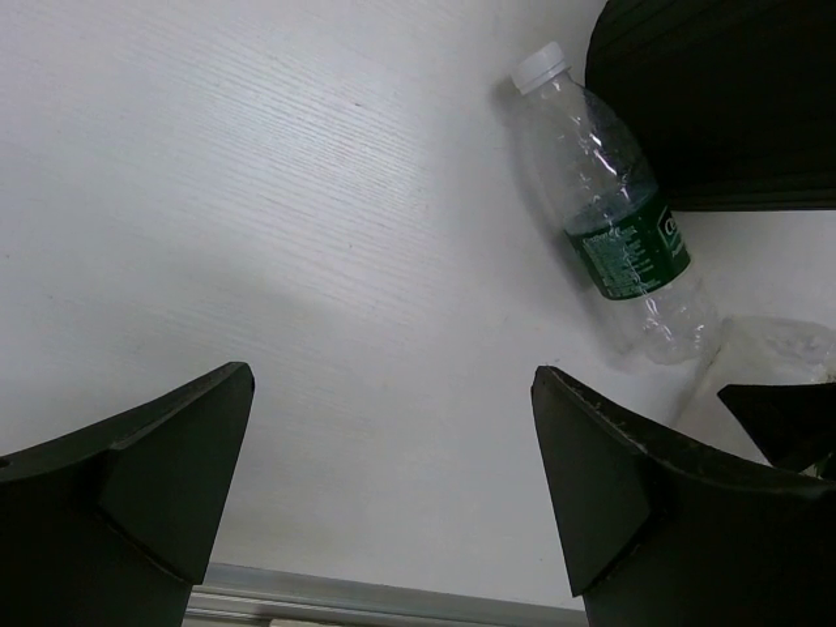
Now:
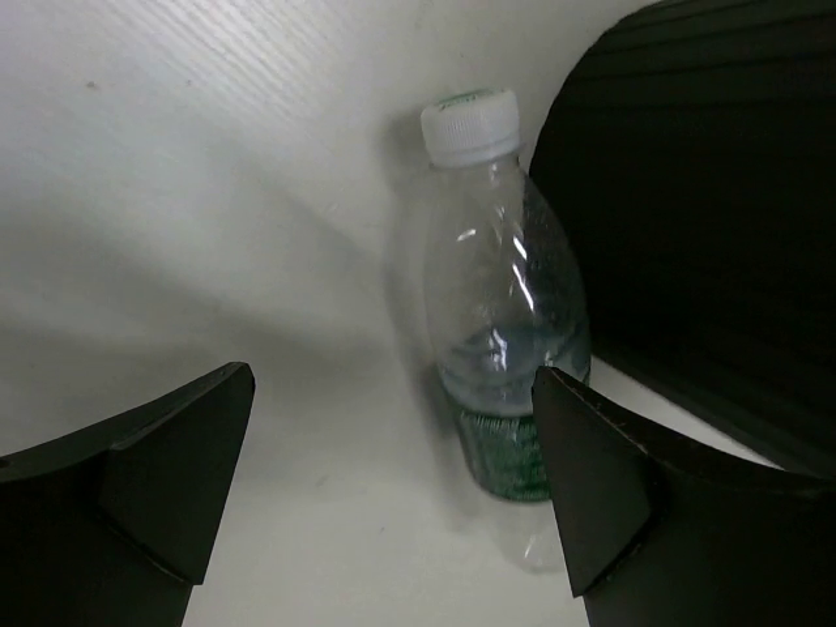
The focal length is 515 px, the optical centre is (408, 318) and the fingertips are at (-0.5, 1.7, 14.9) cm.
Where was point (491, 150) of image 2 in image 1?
[552, 72]
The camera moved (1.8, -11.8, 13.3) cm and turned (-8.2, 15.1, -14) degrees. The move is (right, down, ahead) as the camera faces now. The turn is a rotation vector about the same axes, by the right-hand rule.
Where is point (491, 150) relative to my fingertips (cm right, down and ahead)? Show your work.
In image 1: (552, 72)
Lens distortion: small
With the camera's turn undone = (552, 72) rotated by (8.2, -15.1, 14) degrees = (484, 19)
Disparity in y = 19 - 150 = -131 px
Pixels from centre = 19 - 318 = -299 px
Depth = (focal length * move down - pixels from centre * move ahead) / disparity = (515 * (-11.8) - (-299) * 13.3) / (-131) = (-6077 - (-3976.7)) / (-131) = -2100.3 / (-131) = 16.0 cm
Right of the camera = (x - centre x) * depth / focal length = (491 - 408) * 16.0 / 515 = 2.6 cm
Down from the camera = (y - centre y) * depth / focal length = (150 - 318) * 16.0 / 515 = -5.2 cm
Offset = (right, down, depth) - fingertips = (2.6, -5.2, 16.0) - (-0.5, 1.7, 14.9) = (3.1, -6.9, 1.1) cm
Would the fingertips close on that exact spot? no
